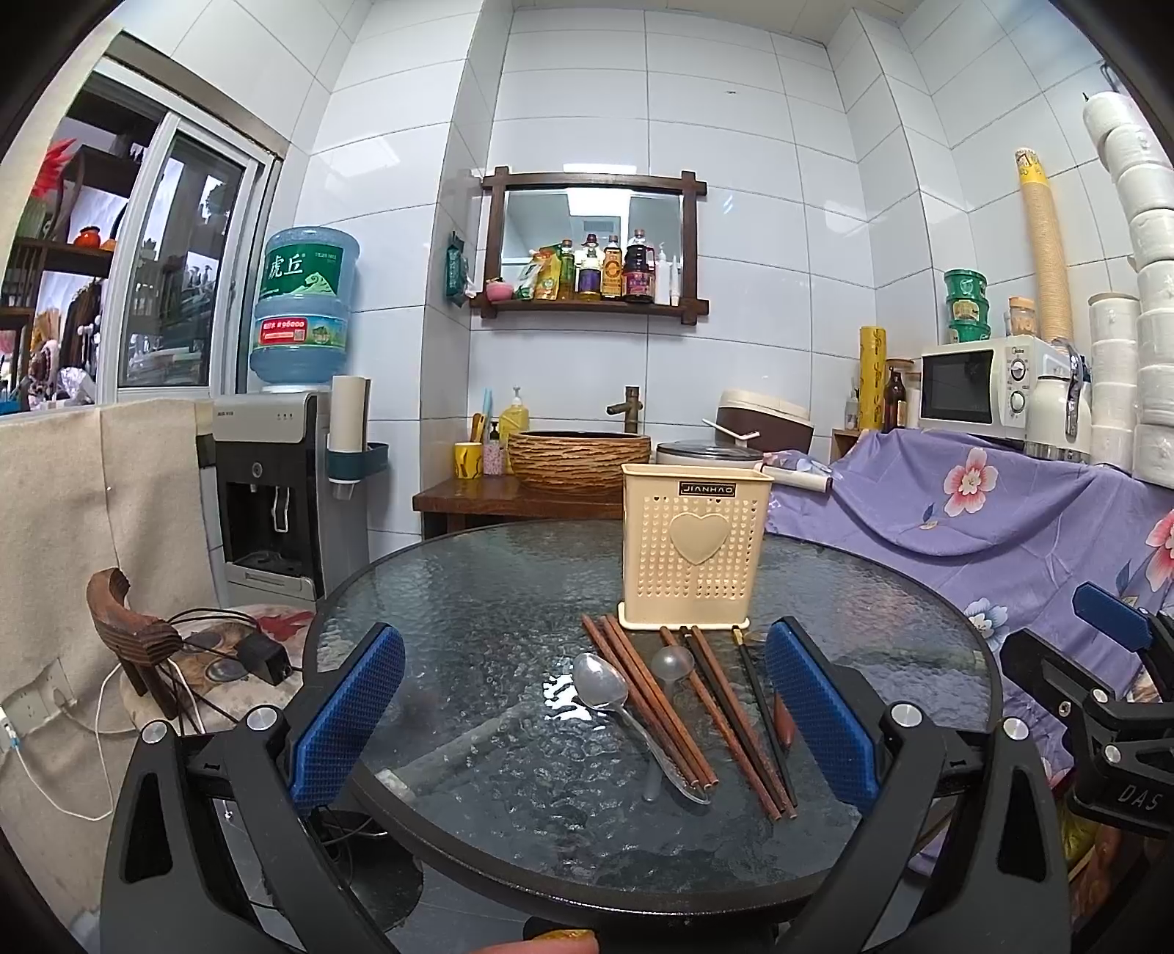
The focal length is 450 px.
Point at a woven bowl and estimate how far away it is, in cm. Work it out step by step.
Pixel: (564, 461)
Edge pixels: (578, 493), (580, 432)
Span in the image = sqrt((580 - 578)**2 + (493 - 432)**2) = 61 px
Actual span ~ 14.4 cm
Depth = focal length * actual span / span in the image = 450 * 14.4 / 61 = 106.2 cm
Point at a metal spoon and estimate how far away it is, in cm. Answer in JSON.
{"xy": [601, 684], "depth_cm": 30.6}
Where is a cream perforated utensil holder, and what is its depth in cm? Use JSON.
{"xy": [695, 525], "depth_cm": 40.4}
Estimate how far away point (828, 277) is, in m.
1.339
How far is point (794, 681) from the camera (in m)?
0.092
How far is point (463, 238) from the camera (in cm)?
122.5
